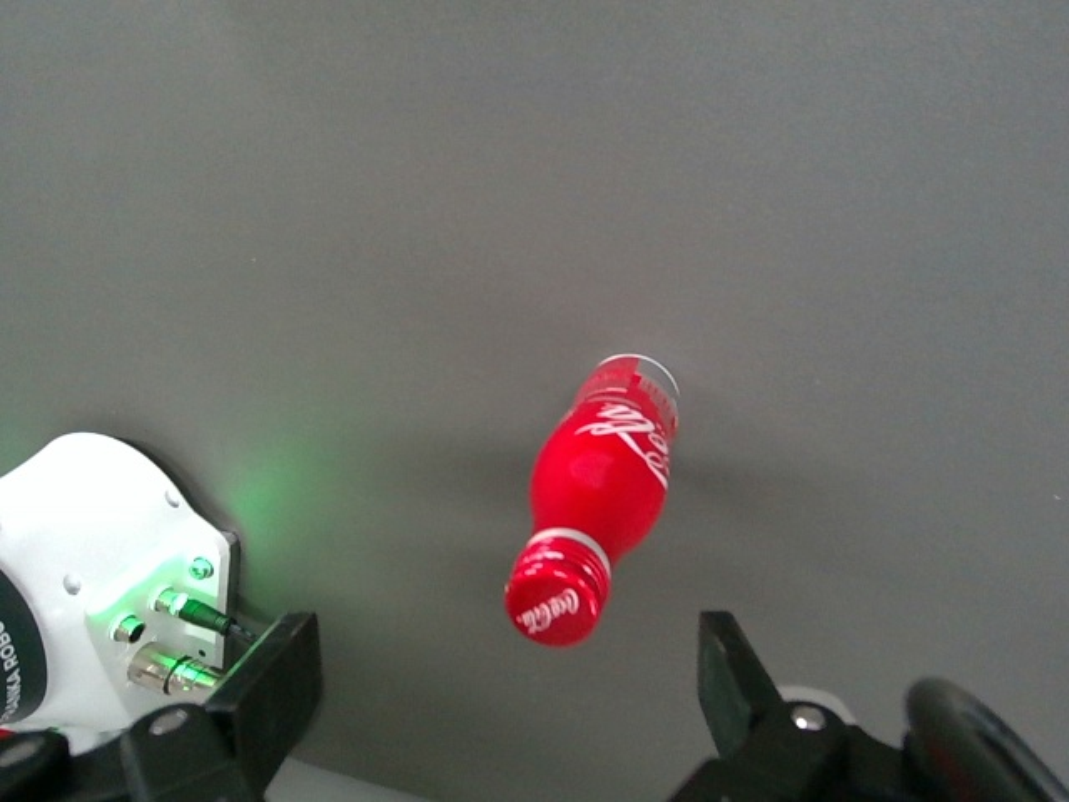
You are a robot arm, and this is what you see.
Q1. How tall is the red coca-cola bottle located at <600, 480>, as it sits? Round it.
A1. 18 cm.

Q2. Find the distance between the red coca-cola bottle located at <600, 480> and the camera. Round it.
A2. 21 cm.

